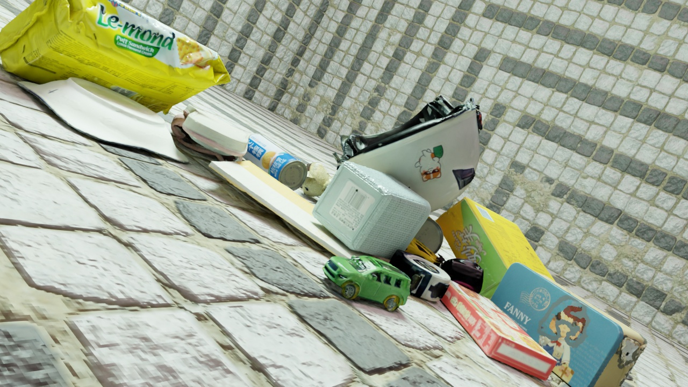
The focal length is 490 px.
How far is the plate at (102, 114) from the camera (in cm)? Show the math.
Edges: (19, 85), (182, 153)
Actual size ≈ 20.6 cm
Size in pixels = √((182 − 19)² + (153 − 85)²) = 177 px
Distance from the camera = focal length × actual size ÷ size in pixels = 490 × 20.6 ÷ 177 = 57.0 cm
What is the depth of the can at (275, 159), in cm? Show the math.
Edges: (248, 142), (305, 180)
Actual size ≈ 11.2 cm
Size in pixels = √((305 − 248)² + (180 − 142)²) = 69 px
Distance from the camera = focal length × actual size ÷ size in pixels = 490 × 11.2 ÷ 69 = 79.5 cm
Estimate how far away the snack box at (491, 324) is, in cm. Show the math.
Edges: (447, 288), (546, 380)
Actual size ≈ 15.2 cm
Size in pixels = √((546 − 447)² + (380 − 288)²) = 135 px
Distance from the camera = focal length × actual size ÷ size in pixels = 490 × 15.2 ÷ 135 = 55.2 cm
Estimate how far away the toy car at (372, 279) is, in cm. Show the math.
Edges: (323, 267), (409, 292)
Actual size ≈ 8.3 cm
Size in pixels = √((409 − 323)² + (292 − 267)²) = 90 px
Distance from the camera = focal length × actual size ÷ size in pixels = 490 × 8.3 ÷ 90 = 45.2 cm
